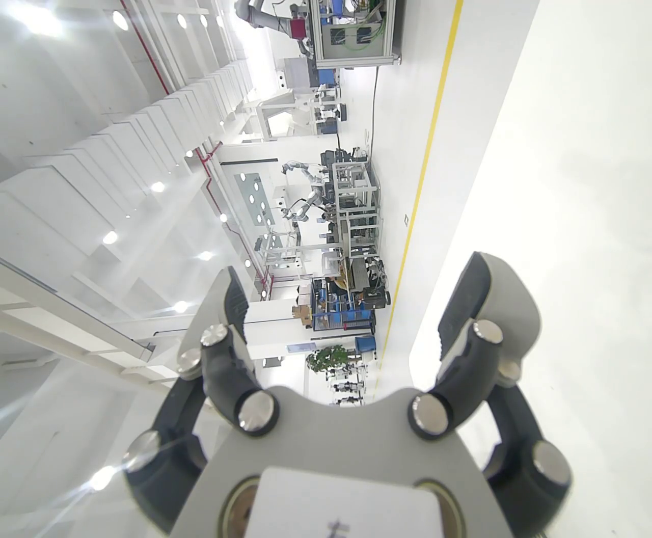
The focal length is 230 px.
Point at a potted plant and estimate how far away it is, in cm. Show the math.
Position in the image: (333, 355)
Endpoints: (306, 363), (347, 353)
Span in pixels = √((347 − 306)² + (363 − 353)²) = 42 px
Physical span ≈ 108.6 cm
Distance from the camera = focal length × physical span ÷ span in pixels = 230 × 108.6 ÷ 42 = 594.7 cm
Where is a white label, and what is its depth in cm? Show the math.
Position in the image: (295, 503)
Endpoints: (254, 502), (437, 502)
Span in pixels = 437 − 254 = 183 px
Physical span ≈ 3.6 cm
Distance from the camera = focal length × physical span ÷ span in pixels = 230 × 3.6 ÷ 183 = 4.5 cm
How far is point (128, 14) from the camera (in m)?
3.89
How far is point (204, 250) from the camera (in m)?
6.04
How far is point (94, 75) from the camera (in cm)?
358.1
